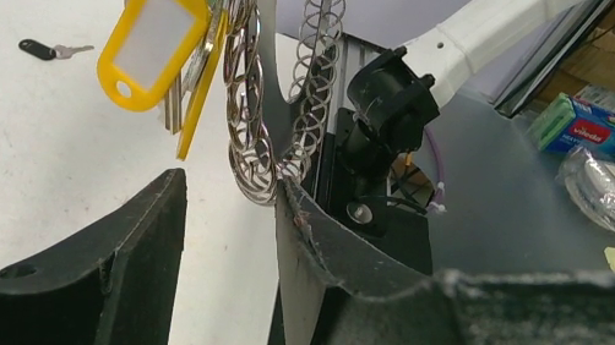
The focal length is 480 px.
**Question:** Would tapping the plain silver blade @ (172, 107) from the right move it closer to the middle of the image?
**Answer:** No.

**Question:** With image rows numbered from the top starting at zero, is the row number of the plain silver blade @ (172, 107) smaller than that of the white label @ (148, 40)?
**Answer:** No.

